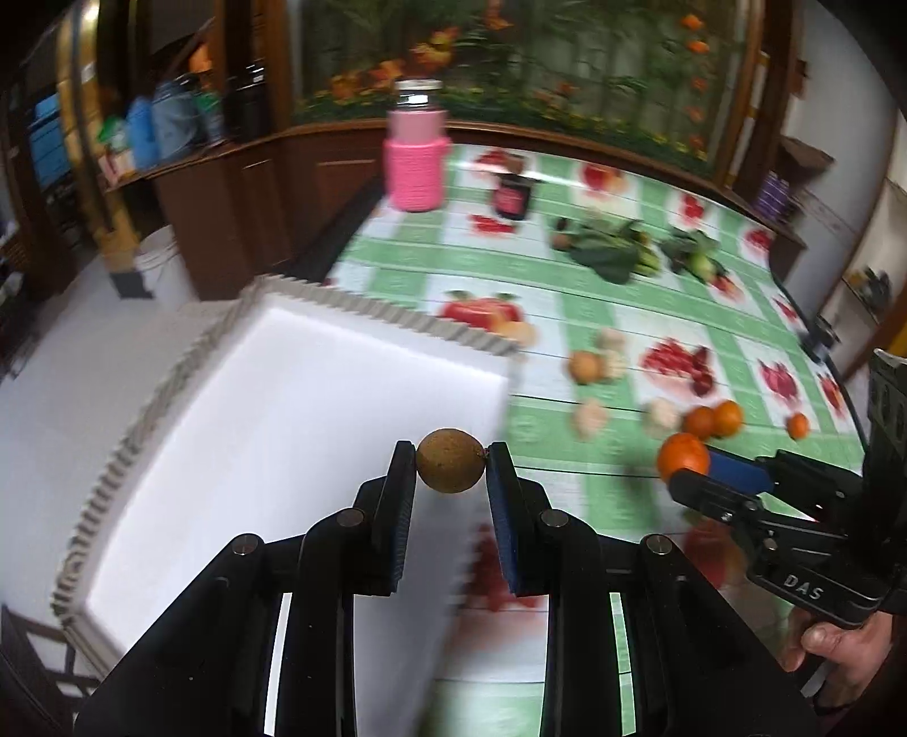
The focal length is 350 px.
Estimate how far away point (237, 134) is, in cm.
91.7
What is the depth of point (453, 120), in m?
1.026
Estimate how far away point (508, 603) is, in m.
0.166
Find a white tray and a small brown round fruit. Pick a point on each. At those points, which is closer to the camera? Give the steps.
White tray: at (272, 443), depth: about 20.9 cm
Small brown round fruit: at (451, 461), depth: about 11.9 cm
Compare the depths: 11.9 < 20.9
Closer: small brown round fruit
